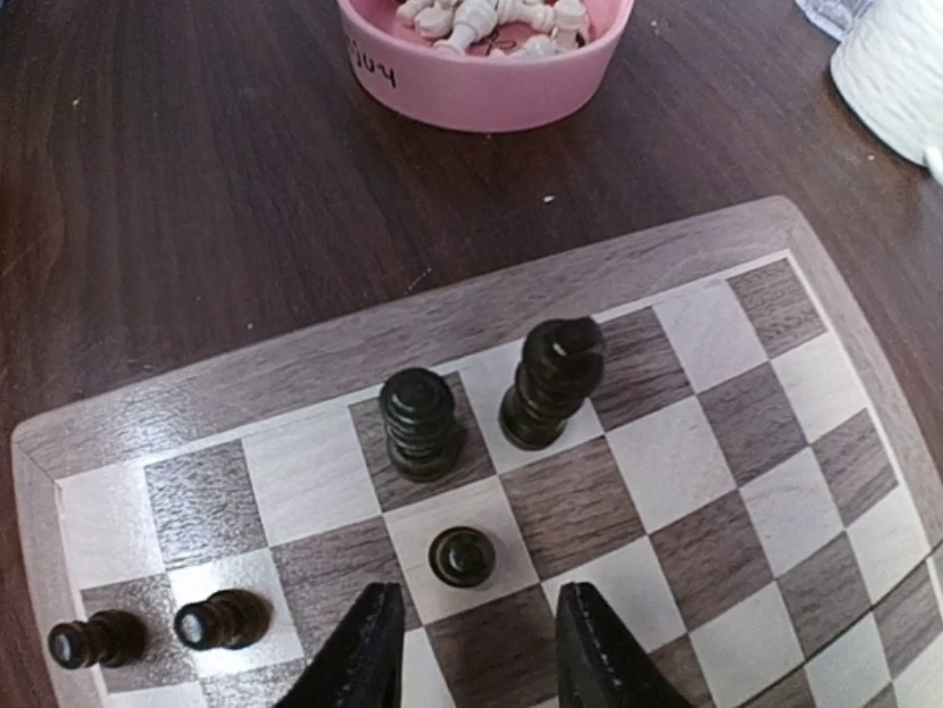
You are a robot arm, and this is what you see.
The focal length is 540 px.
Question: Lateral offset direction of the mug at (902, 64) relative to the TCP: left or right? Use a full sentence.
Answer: In this image, the mug at (902, 64) sits on the gripper's right.

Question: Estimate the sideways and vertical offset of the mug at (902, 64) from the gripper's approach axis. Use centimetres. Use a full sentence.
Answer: To line the gripper up with the mug at (902, 64) in its own frame, it should move 22.8 cm right and 13.3 cm up.

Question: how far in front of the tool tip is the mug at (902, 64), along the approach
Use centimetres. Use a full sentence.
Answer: The forward distance from the fingertips along the tool axis to the mug at (902, 64) is 17.7 cm.

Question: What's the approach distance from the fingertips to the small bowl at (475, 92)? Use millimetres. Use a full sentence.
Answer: For the fingertips to be even with the small bowl at (475, 92), the arm must advance 144 mm.

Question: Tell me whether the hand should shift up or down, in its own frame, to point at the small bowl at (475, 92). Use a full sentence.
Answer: For pointing at the small bowl at (475, 92), the required vertical shift in the tool frame is up.

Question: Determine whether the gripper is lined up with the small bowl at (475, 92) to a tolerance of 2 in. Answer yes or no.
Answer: no

